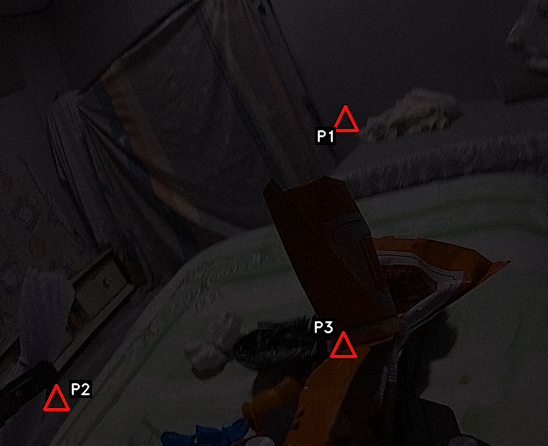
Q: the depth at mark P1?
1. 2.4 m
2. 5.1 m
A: 1
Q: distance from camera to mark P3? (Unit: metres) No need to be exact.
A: 0.1 m.
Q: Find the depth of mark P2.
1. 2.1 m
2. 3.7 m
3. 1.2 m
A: 1
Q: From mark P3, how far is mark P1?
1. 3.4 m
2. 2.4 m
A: 2
